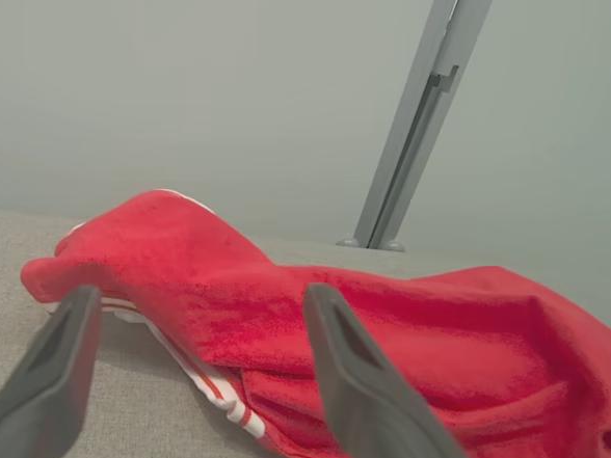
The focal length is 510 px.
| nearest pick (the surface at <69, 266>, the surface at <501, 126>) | the surface at <69, 266> |
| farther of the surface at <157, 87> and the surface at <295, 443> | the surface at <157, 87> |
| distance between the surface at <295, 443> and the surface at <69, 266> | 131 mm |
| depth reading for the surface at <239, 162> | 691 mm |
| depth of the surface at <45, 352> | 79 mm |
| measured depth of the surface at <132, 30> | 581 mm |
